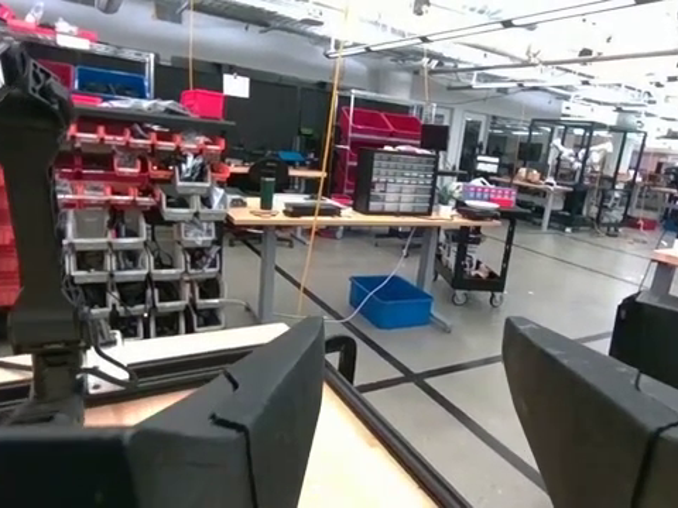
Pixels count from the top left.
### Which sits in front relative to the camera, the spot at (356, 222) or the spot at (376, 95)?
The spot at (356, 222)

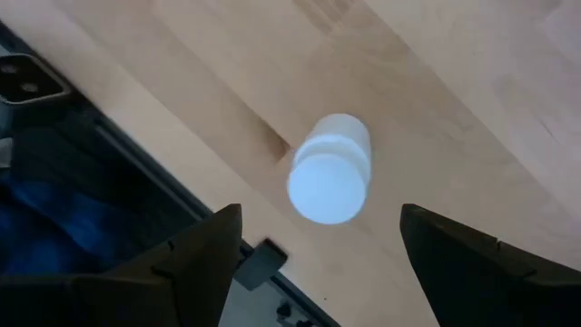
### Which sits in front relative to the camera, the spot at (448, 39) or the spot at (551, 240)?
The spot at (448, 39)

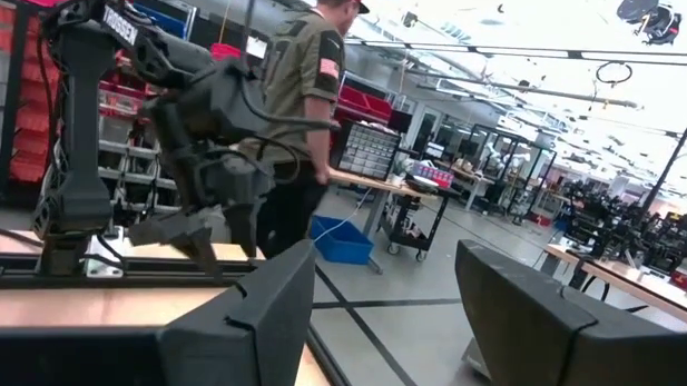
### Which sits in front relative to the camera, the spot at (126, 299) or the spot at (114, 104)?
The spot at (126, 299)

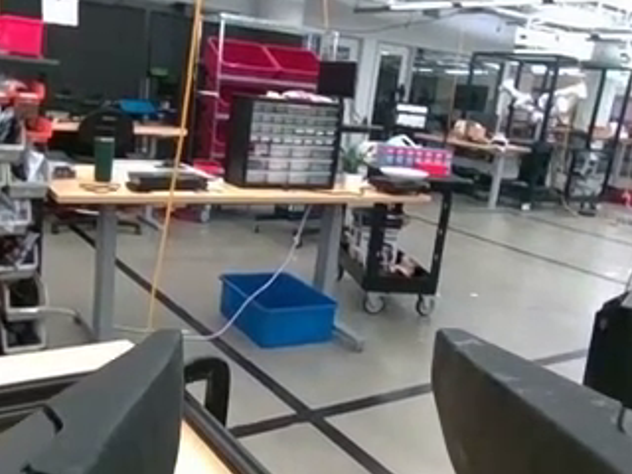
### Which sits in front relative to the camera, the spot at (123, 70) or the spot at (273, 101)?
The spot at (273, 101)

